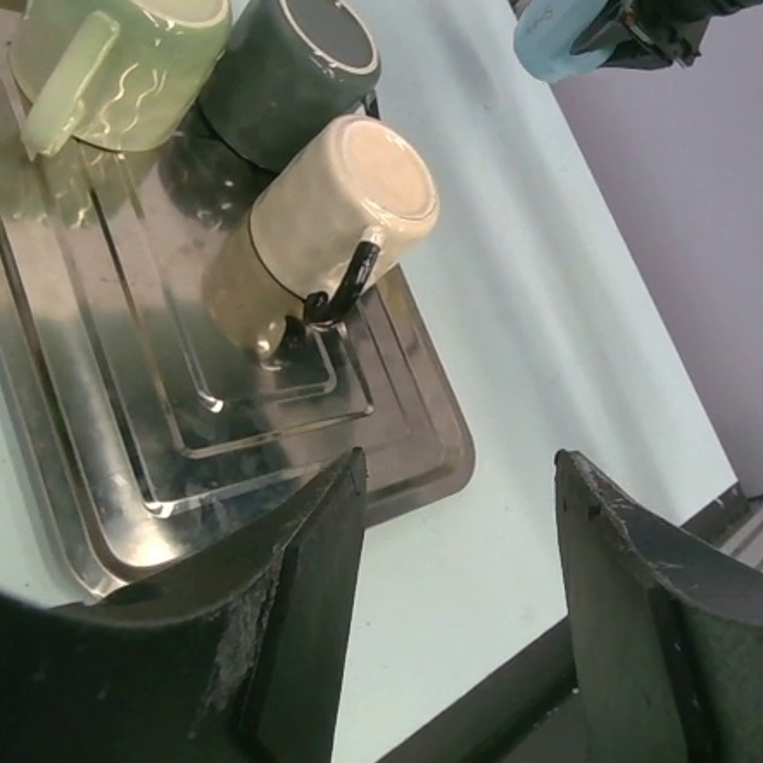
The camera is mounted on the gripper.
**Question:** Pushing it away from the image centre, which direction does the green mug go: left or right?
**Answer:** Left.

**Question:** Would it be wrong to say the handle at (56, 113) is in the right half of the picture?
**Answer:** Yes.

